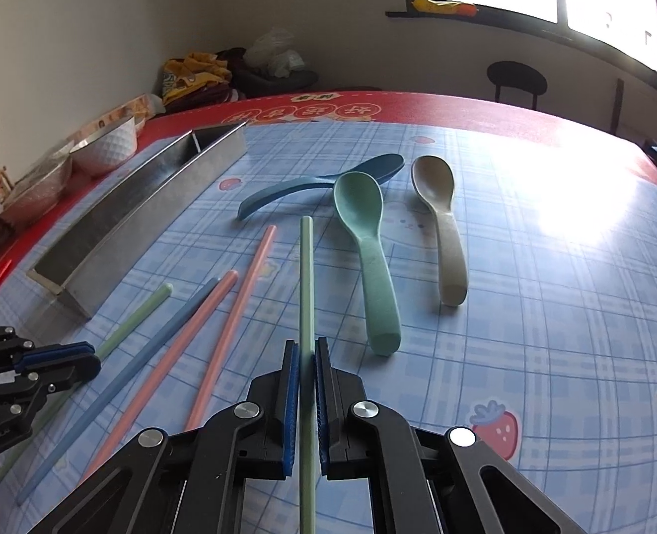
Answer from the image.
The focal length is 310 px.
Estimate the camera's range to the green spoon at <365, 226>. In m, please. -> 0.200 meters or so.
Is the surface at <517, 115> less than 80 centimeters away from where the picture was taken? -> Yes
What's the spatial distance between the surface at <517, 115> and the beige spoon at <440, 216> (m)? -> Around 0.401 meters, point to point.
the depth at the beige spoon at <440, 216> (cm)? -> 18.7 centimeters.
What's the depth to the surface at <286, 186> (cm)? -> 23.7 centimeters, roughly.
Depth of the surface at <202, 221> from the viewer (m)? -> The camera is 0.253 meters from the surface at <202, 221>.
